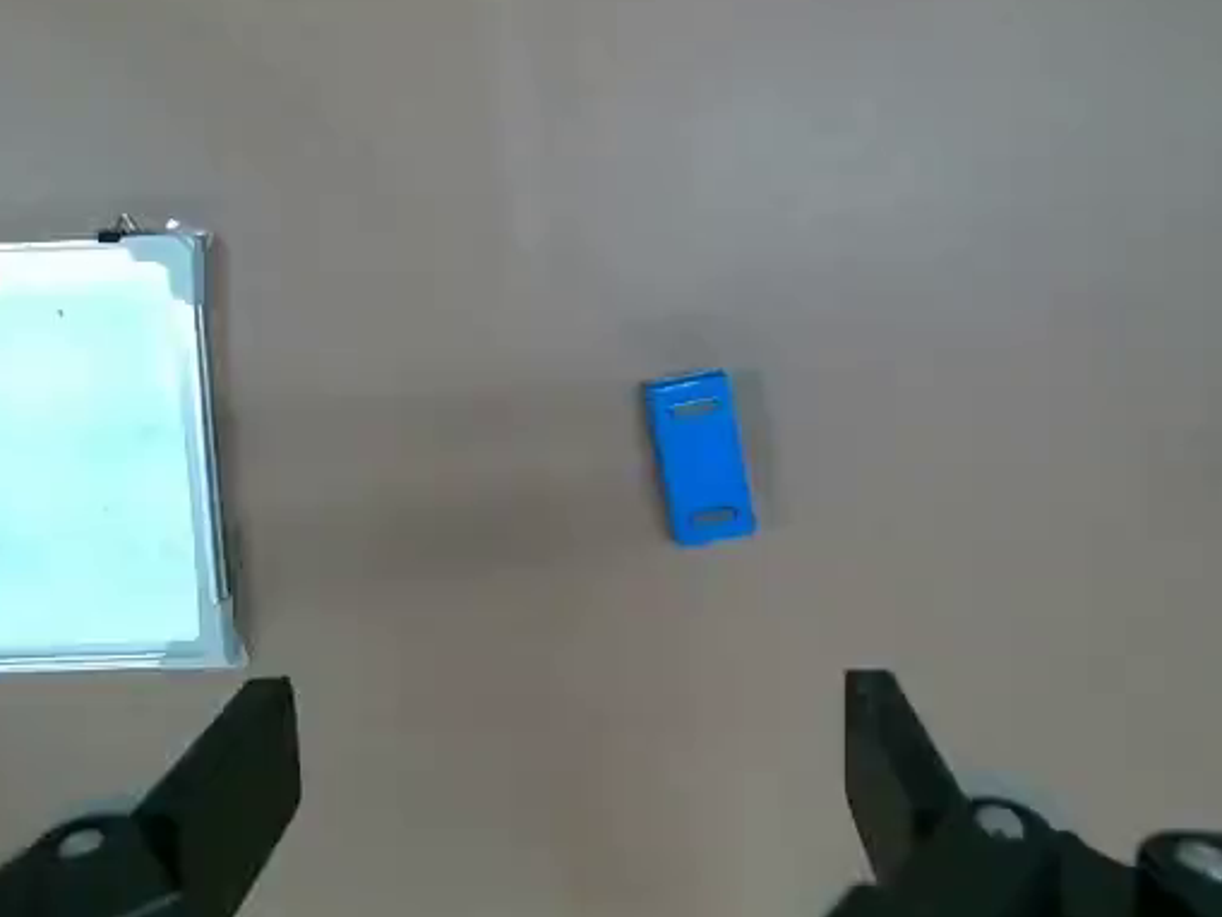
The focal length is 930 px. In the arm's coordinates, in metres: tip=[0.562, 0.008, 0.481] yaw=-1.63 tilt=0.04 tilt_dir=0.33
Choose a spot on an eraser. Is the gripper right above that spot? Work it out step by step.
Eraser: pixel (699, 462)
Spot straight below the gripper: (630, 377)
Error right in the picture: about 0.044 m
Error up in the picture: about -0.051 m
Picture right, in the arm's axes = (cos(yaw), sin(yaw)) = (cos(-1.63), sin(-1.63)) = (-0.059, -0.998)
Picture up, in the arm's axes = (-sin(yaw), cos(yaw)) = (0.998, -0.059)
Move = error right * picture right + error up * picture up = 0.044 * (-0.059, -0.998) + (-0.051) * (0.998, -0.059) = (-0.053, -0.041) m
New position = tip + move = (0.562, 0.008) + (-0.053, -0.041) = (0.509, -0.033) m
Distance to move = sqrt((-0.053)^2 + (-0.041)^2) = 0.067 m
Lined up (within 0.02 m)? 0.067 >= 0.02, so no
